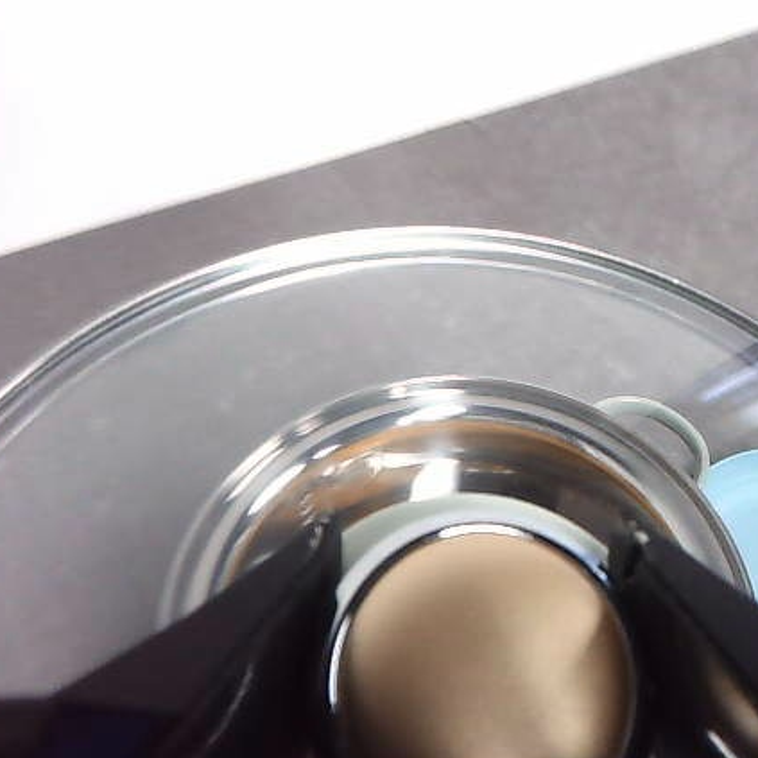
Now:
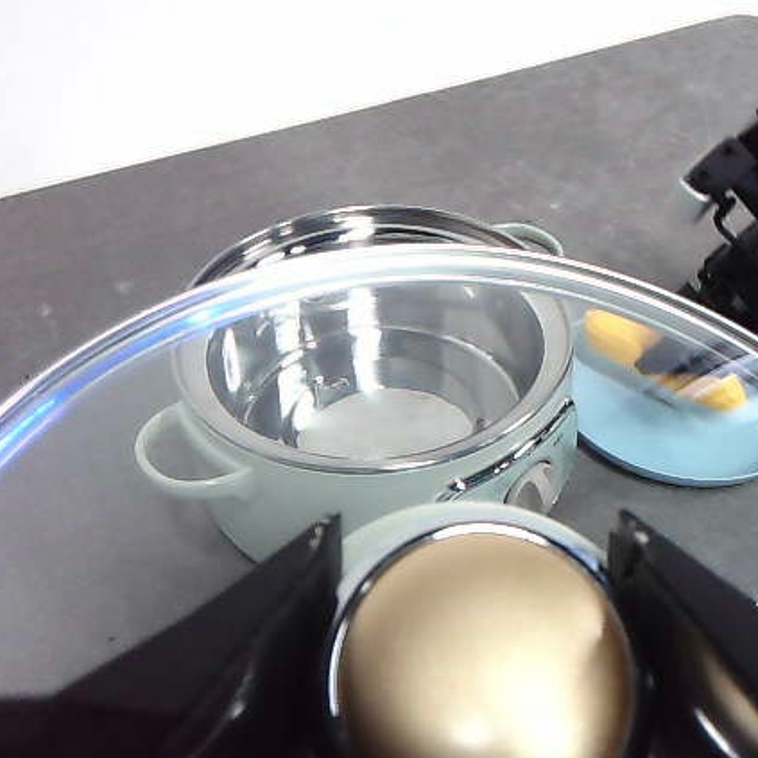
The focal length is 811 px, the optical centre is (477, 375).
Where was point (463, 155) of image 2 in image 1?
[516, 211]
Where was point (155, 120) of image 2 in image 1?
[132, 170]
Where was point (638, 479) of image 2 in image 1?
out of view
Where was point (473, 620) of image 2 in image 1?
moved
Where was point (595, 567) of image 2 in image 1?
on the gripper
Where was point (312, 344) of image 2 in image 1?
hidden
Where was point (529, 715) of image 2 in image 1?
moved
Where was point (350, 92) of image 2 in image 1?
[373, 122]
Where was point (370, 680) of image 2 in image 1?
moved
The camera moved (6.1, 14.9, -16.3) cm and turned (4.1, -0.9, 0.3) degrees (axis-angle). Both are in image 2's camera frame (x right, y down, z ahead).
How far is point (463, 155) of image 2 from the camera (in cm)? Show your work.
In image 1: (516, 211)
Lens distortion: small
Corrected for the turn = (516, 211) rotated by (-4.1, 0.9, -0.3) degrees = (528, 270)
Parallax in y = 270 - 155 = 115 px
Pixels from centre = 270 - 375 = -105 px
Depth = (focal length × move down - pixels from centre × move ahead) / parallax = (811 × 14.9 - (-105) × (-16.3)) / 115 = (12083.9 - 1711.5) / 115 = 10372.4 / 115 = 90.2 cm
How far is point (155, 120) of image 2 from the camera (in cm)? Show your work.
In image 1: (132, 170)
Lens distortion: small
Corrected for the turn = (132, 170) rotated by (-4.1, 0.9, -0.3) degrees = (151, 234)
Parallax in y = 234 - 120 = 114 px
Pixels from centre = 234 - 375 = -141 px
Depth = (focal length × move down - pixels from centre × move ahead) / parallax = (811 × 14.9 - (-141) × (-16.3)) / 114 = (12083.9 - 2298.3) / 114 = 9785.6 / 114 = 85.8 cm
